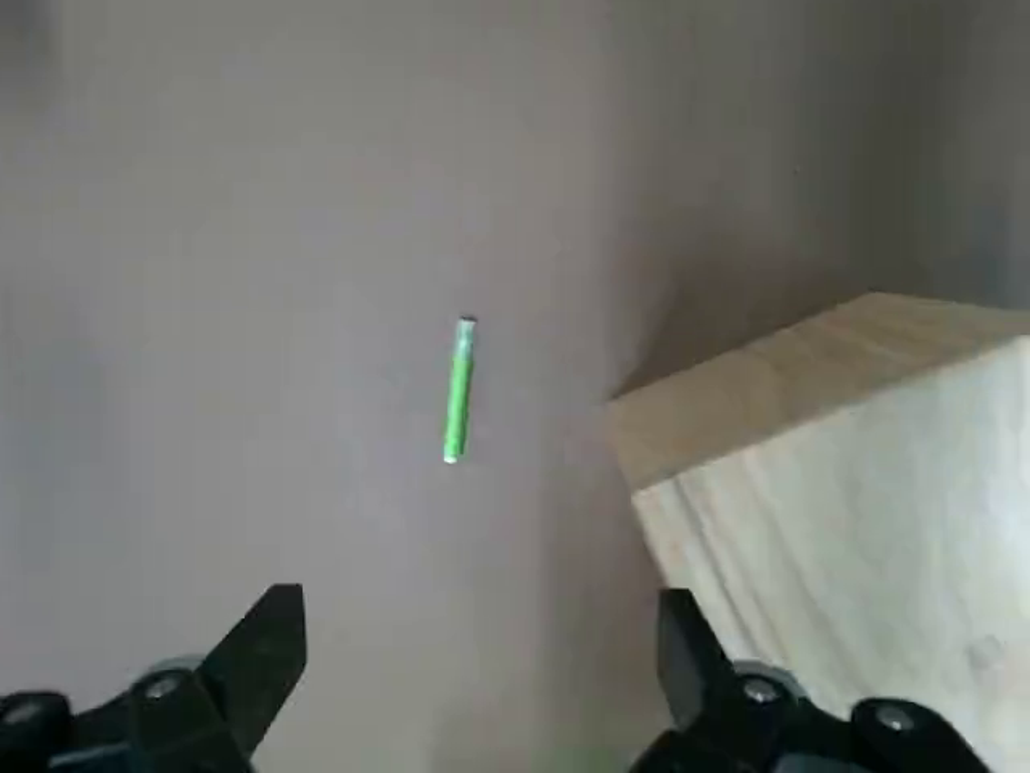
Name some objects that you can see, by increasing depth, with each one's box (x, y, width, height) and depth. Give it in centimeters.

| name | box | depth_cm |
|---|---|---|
| wooden block | [610, 295, 420, 475] | 35.7 |
| green marker | [443, 317, 33, 147] | 56.0 |

